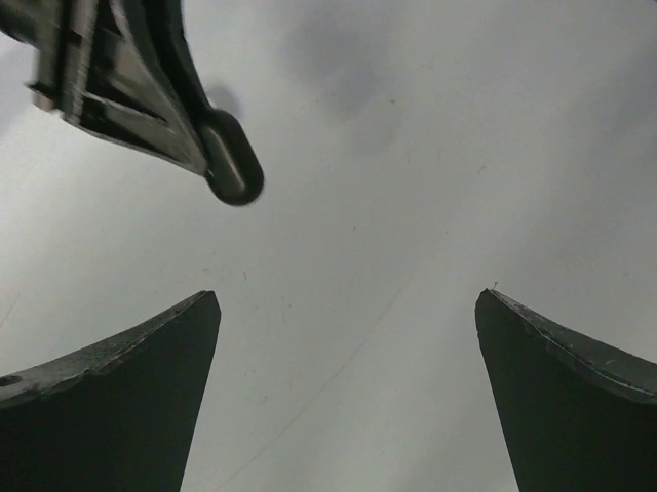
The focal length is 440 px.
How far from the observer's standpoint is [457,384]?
0.369m

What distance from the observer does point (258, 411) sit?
38.5 centimetres

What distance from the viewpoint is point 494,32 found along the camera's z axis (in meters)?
0.417

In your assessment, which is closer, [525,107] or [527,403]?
[527,403]

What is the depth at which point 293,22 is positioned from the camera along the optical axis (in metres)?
0.442

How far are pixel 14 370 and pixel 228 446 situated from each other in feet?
0.700

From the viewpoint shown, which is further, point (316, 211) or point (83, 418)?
point (316, 211)

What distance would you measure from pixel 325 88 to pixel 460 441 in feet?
1.119

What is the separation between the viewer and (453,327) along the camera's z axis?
37.7 cm

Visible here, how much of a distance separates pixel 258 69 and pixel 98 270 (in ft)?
0.808

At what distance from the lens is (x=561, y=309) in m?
0.369

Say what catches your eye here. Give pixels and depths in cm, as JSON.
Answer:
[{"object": "black case", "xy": [234, 170], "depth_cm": 28.8}]

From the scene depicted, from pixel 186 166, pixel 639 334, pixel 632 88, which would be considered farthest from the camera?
pixel 632 88

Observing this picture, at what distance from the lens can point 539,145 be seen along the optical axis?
1.292 ft

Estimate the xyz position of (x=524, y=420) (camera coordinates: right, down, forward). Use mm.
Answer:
(49, 44, 107)

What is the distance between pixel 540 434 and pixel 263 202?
1.134 ft

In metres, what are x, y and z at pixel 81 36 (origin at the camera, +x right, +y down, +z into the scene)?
(-0.137, -0.117, 0.250)

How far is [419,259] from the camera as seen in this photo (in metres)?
0.390
